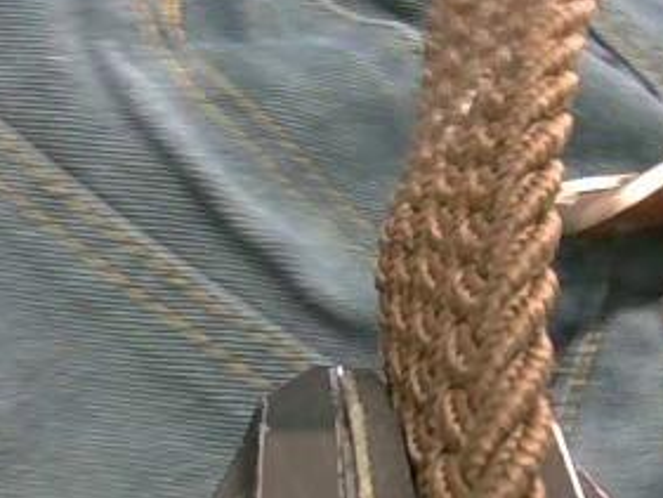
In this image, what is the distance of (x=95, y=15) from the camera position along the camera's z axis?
18.6cm

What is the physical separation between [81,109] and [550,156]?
0.12 m

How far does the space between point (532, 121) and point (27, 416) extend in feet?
0.33

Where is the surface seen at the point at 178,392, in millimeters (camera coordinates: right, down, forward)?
(-25, 23, 148)

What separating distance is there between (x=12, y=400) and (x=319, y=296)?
0.169ft

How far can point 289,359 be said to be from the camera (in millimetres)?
153

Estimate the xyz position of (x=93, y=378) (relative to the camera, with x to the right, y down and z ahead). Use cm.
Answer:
(-3.8, 2.1, 14.7)

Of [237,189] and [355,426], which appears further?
[237,189]

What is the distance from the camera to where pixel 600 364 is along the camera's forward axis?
0.15 meters

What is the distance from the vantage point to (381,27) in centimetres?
19.1

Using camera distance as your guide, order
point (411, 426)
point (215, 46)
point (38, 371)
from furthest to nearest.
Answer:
point (215, 46)
point (38, 371)
point (411, 426)

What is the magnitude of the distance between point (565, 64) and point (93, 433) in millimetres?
98

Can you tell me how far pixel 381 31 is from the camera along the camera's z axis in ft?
0.62

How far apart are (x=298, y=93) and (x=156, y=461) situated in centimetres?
7.5

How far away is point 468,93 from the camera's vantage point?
0.258 feet

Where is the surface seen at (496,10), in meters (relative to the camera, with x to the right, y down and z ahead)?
(0.014, -0.020, 0.081)

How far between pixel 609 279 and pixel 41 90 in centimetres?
10.7

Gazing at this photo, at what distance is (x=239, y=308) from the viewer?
0.516ft

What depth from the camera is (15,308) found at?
0.15 meters

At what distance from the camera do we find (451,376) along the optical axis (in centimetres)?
6.7

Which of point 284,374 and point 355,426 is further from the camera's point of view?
point 284,374

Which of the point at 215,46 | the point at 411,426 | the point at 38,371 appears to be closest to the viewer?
the point at 411,426

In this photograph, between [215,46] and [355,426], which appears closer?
[355,426]
